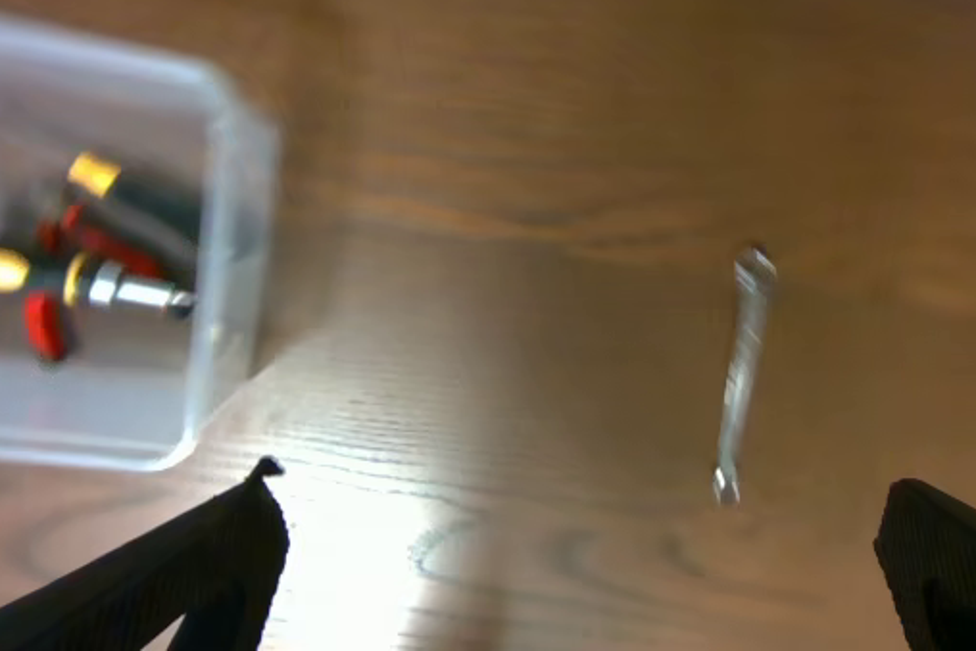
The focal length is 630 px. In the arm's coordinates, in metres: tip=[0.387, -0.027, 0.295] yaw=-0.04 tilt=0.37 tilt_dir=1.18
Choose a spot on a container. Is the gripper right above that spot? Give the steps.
Container: pixel (110, 411)
Going straight down, the gripper lands at: (514, 319)
Offset right in the picture ≈ -0.245 m
Offset up in the picture ≈ -0.055 m
Picture right, in the arm's axes = (cos(yaw), sin(yaw)) = (cos(-0.04), sin(-0.04)) = (0.999, -0.040)
Picture up, in the arm's axes = (-sin(yaw), cos(yaw)) = (0.040, 0.999)
Move = offset right × picture right + offset up × picture up = -0.245 × (0.999, -0.040) + (-0.055) × (0.040, 0.999) = (-0.247, -0.045) m
Target = tip + move = (0.387, -0.027) + (-0.247, -0.045) = (0.140, -0.072) m
Length of the move = √((-0.247)² + (-0.045)²) = 0.251 m
Lined up (within 0.02 m)? 0.251 ≥ 0.02, so no
